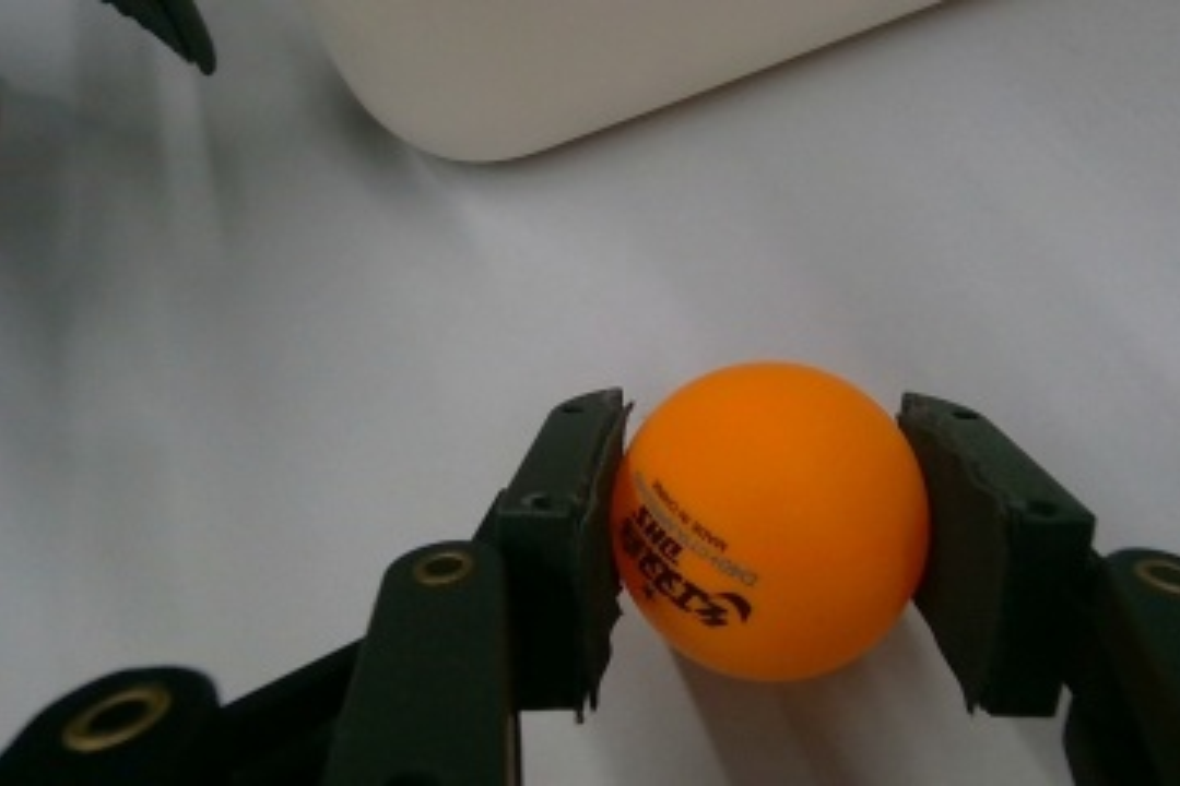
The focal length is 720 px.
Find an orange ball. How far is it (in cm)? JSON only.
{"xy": [771, 499], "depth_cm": 6.4}
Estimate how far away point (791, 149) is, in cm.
17.0
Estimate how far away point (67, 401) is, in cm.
15.0
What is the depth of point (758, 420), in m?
0.069
